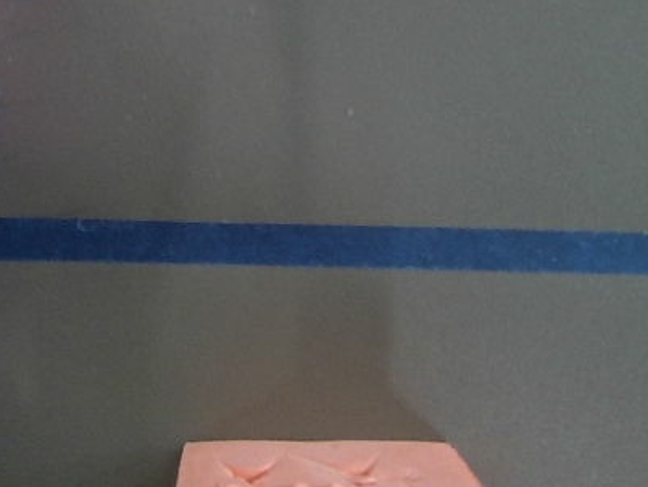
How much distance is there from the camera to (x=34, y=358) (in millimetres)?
170

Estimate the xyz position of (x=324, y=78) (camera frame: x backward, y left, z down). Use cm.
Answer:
(-17.1, 0.0, -3.8)

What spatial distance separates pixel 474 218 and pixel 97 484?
108mm

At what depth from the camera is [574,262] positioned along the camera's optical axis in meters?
0.18

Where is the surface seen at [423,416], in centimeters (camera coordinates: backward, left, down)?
(-18.3, -2.3, 4.1)

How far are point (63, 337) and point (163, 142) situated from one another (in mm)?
51

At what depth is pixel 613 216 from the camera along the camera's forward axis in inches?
7.22

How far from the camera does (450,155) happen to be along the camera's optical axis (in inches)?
6.97

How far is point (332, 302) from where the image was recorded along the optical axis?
0.18 m

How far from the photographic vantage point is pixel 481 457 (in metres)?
0.19

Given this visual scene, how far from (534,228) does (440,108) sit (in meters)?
0.04

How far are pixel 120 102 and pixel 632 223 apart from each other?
12.3 cm

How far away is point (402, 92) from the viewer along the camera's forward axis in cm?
17.4

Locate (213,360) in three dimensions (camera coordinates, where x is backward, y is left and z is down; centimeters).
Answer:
(-17.5, 2.6, 2.7)

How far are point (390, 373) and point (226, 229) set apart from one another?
0.168 ft

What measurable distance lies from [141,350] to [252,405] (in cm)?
2.9

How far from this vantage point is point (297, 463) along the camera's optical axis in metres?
0.17

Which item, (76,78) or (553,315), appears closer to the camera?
(76,78)

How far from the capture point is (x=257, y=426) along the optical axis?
178mm
